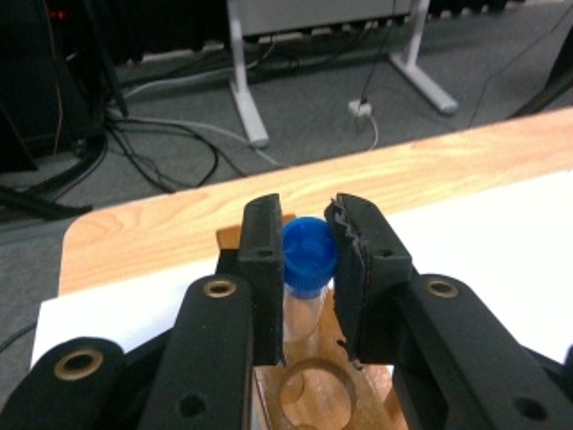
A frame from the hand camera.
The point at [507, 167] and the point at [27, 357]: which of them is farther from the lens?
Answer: the point at [27, 357]
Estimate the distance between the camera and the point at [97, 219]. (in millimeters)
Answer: 316 mm
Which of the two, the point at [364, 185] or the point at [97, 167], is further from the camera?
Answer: the point at [97, 167]
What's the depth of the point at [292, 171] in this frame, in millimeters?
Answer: 353 mm
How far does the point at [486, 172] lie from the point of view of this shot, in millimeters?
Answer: 348 mm
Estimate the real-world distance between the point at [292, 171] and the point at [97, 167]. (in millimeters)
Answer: 1162 mm
